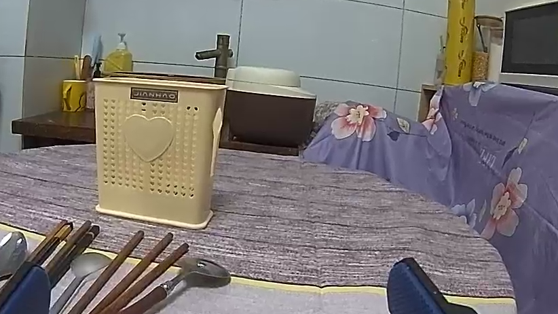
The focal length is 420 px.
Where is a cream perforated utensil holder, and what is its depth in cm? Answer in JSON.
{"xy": [158, 130], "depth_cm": 43.3}
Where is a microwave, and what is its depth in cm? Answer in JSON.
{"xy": [550, 31], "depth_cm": 74.9}
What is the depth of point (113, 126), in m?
0.443
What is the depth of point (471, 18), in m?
1.129
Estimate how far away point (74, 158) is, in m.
0.700
